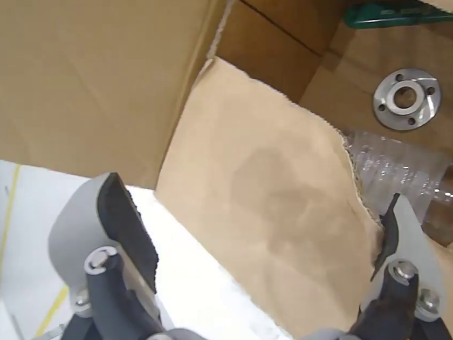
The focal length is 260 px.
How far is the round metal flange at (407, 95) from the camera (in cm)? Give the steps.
True span ≈ 5.8 cm
Edge pixels: (407, 68), (407, 130)
Apparent span = 130 - 68 = 62 px
Distance = focal length × true span / apparent span = 260 × 5.8 / 62 = 24.3 cm
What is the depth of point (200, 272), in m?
0.436
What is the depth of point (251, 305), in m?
0.388
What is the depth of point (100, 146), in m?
0.181
